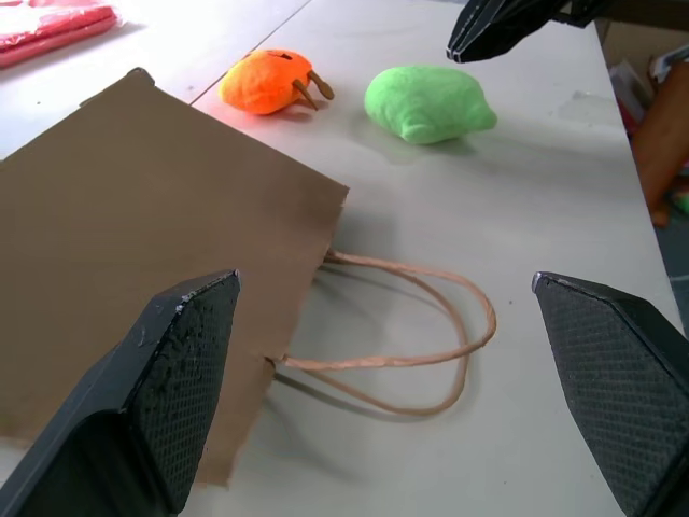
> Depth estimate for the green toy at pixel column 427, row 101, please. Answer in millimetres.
329 mm.
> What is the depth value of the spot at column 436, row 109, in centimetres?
32.8 cm.
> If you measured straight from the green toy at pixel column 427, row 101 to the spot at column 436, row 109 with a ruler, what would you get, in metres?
0.009 m.
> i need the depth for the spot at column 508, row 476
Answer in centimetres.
18.0 cm.
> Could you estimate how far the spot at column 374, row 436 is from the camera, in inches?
7.4 in.
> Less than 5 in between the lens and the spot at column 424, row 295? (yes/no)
No.
